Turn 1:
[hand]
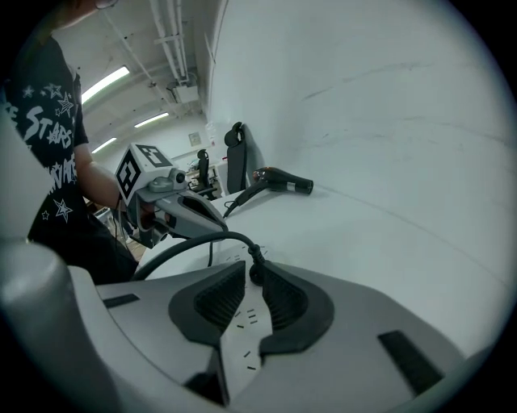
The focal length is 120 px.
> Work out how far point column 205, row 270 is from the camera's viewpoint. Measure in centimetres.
8.1
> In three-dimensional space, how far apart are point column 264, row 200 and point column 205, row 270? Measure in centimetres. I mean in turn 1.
33.1
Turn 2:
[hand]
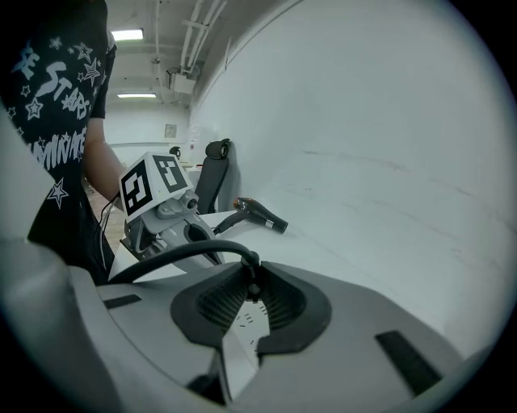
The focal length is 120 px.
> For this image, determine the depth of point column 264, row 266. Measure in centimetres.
9.7
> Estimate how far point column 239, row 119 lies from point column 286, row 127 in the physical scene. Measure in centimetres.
49.0
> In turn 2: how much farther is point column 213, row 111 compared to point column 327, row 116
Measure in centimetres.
97.7
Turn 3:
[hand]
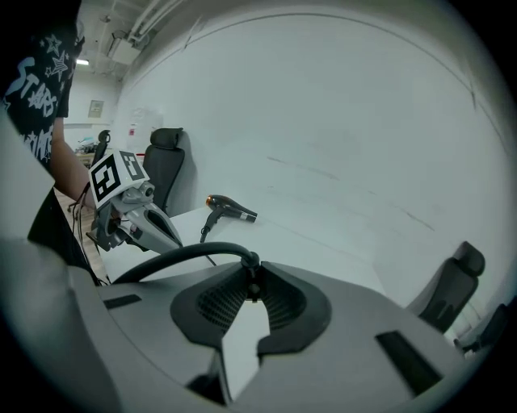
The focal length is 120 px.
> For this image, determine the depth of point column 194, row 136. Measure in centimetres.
70.4
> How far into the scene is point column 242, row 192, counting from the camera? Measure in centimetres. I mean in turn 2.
81.9
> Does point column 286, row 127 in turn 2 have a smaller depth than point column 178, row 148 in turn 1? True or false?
true
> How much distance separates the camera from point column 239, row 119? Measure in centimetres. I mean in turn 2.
77.9
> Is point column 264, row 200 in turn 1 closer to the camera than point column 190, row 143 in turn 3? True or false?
true
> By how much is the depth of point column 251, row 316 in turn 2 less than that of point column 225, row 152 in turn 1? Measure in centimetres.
114.4
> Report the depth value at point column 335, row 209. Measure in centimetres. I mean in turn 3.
48.8
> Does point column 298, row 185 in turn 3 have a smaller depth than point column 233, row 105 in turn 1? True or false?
true
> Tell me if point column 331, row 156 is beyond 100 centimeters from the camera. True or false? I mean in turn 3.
false
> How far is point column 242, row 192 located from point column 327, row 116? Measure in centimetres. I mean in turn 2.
63.8
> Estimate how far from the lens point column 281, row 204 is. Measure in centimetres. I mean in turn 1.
35.0
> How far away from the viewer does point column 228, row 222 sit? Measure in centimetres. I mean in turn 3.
52.4
